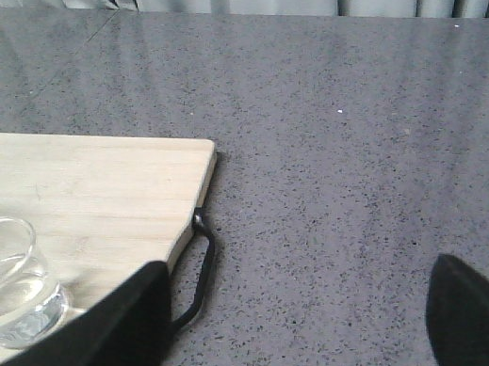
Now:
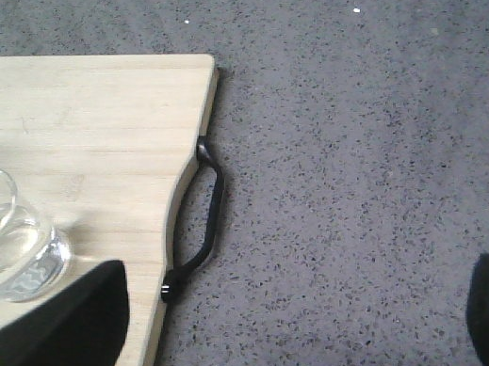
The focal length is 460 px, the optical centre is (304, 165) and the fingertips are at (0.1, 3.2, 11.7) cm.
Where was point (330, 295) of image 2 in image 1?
[308, 356]
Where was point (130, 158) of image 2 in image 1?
[132, 224]
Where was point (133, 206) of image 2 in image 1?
[131, 266]
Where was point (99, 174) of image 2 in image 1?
[102, 237]
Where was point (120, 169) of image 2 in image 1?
[121, 233]
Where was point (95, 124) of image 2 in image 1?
[102, 194]
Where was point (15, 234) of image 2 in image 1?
[21, 284]
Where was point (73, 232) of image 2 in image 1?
[73, 287]
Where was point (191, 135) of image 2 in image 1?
[189, 206]
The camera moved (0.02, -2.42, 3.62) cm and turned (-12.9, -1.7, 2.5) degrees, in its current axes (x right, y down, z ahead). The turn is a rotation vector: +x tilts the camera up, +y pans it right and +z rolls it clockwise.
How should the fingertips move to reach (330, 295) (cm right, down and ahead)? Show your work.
Same point in image 1: (308, 356)
Lens distortion: small
Corrected for the turn = (308, 356) rotated by (12.9, 1.7, -2.5) degrees = (327, 243)
Disparity in y = 243 − 295 = -52 px
Pixels from centre = 243 − 165 = 78 px
Depth = (focal length × move down − pixels from centre × move ahead) / disparity = (460 × (-2.42) − 78 × 3.62) / (-52) = (-1113.2 − 282.36) / (-52) = -1395.56 / (-52) = 26.8 cm
Right of the camera = (x − centre x) × depth / focal length = (330 − 304) × 26.8 / 460 = 1.5 cm
Down from the camera = (y − centre y) × depth / focal length = (295 − 165) × 26.8 / 460 = 7.6 cm
From the fingertips = (right, down, depth) − fingertips = (1.5, 7.6, 26.8) − (0.1, 3.2, 11.7) = (1.4, 4.4, 15.1) cm
Between the fingers? no
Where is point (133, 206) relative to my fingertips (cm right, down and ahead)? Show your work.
Same point in image 1: (131, 266)
Lens distortion: small
Corrected for the turn = (131, 266) rotated by (12.9, 1.7, -2.5) degrees = (153, 167)
Disparity in y = 167 − 206 = -39 px
Pixels from centre = 167 − 165 = 2 px
Depth = (focal length × move down − pixels from centre × move ahead) / disparity = (460 × (-2.42) − 2 × 3.62) / (-39) = (-1113.2 − 7.24) / (-39) = -1120.44 / (-39) = 28.7 cm
Right of the camera = (x − centre x) × depth / focal length = (133 − 304) × 28.7 / 460 = -10.7 cm
Down from the camera = (y − centre y) × depth / focal length = (206 − 165) × 28.7 / 460 = 2.6 cm
From the fingertips = (right, down, depth) − fingertips = (-10.7, 2.6, 28.7) − (0.1, 3.2, 11.7) = (-10.8, -0.6, 17.0) cm
Between the fingers? no
